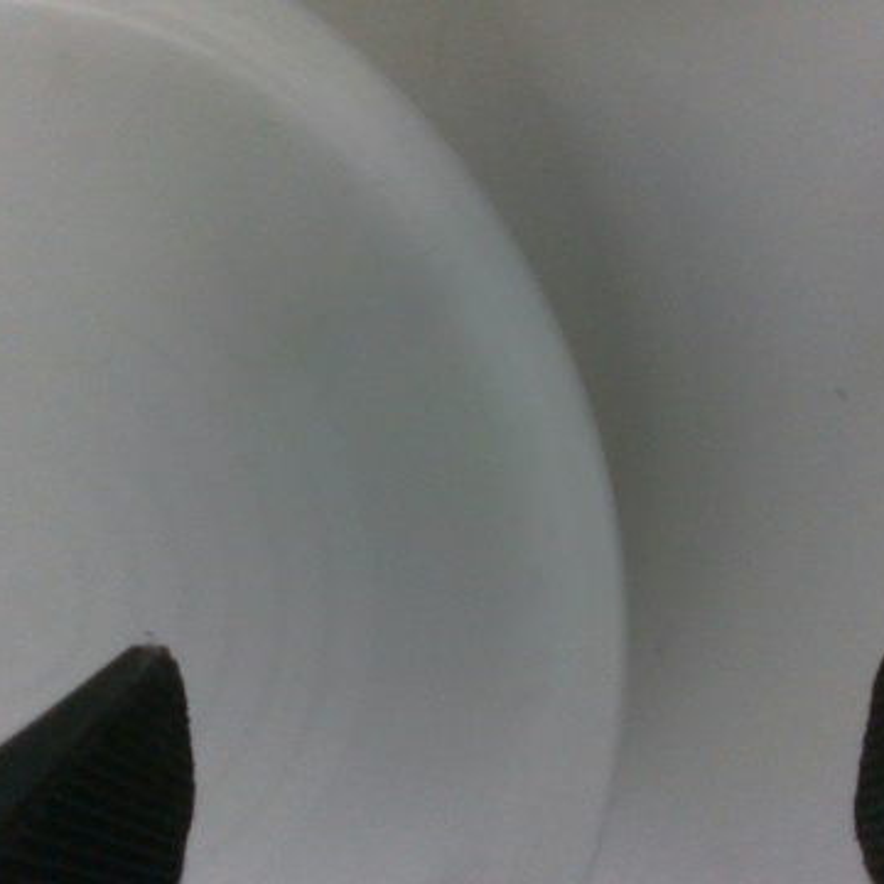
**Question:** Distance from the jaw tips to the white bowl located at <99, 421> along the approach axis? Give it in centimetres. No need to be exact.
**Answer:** 6 centimetres

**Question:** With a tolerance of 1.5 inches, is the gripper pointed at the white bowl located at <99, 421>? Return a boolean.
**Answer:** false

